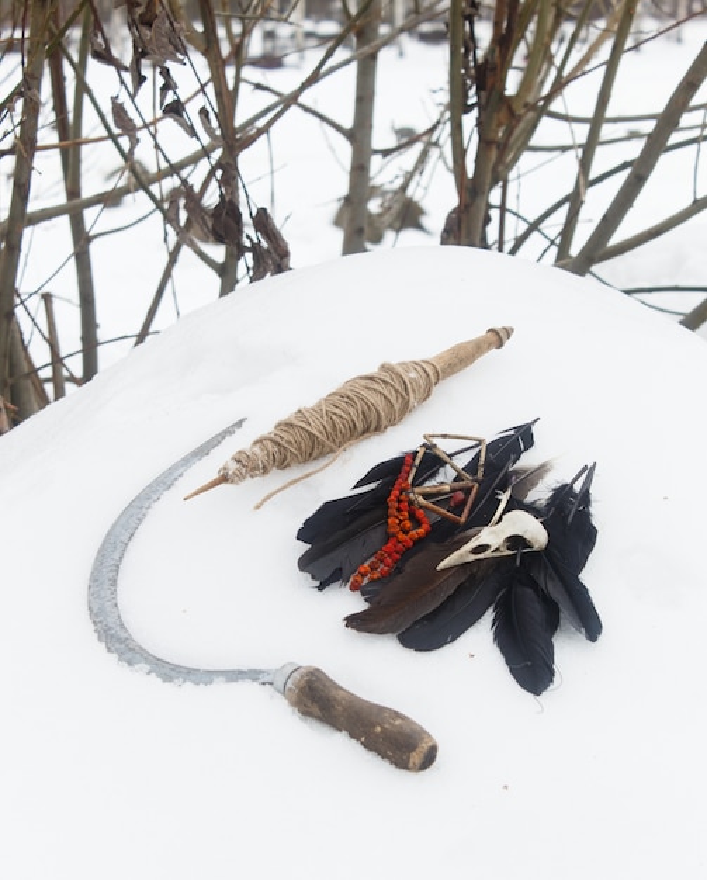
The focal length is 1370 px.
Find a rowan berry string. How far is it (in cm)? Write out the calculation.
Pixel: (397, 529)
Opposite edges: (359, 589), (413, 458)
Apparent span = sqrt((413 - 359)^2 + (589 - 458)^2) = 142 px
Physical span: about 11.0 cm
Distance = focal length * physical span / apparent span = 1370 * 11.0 / 142 = 106.1 cm
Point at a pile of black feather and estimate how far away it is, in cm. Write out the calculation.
Pixel: (477, 560)
Opposite edges: (300, 534), (581, 571)
Apparent span = sqrt((581 - 300)^2 + (571 - 534)^2) = 283 px
Physical span: about 21.1 cm
Distance = focal length * physical span / apparent span = 1370 * 21.1 / 283 = 102.1 cm
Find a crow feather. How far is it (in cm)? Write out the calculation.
Pixel: (526, 633)
Opposite edges: (517, 568), (536, 695)
Apparent span = sqrt((536 - 517)^2 + (695 - 568)^2) = 128 px
Physical span: about 9.1 cm
Distance = focal length * physical span / apparent span = 1370 * 9.1 / 128 = 97.4 cm
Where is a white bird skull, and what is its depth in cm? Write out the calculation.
Pixel: (501, 540)
Opposite edges: (437, 565), (541, 525)
Apparent span = sqrt((541 - 437)^2 + (565 - 525)^2) = 111 px
Physical span: about 8.3 cm
Distance = focal length * physical span / apparent span = 1370 * 8.3 / 111 = 102.4 cm
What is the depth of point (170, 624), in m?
1.020
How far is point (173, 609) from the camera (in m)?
1.031
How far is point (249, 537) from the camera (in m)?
1.083
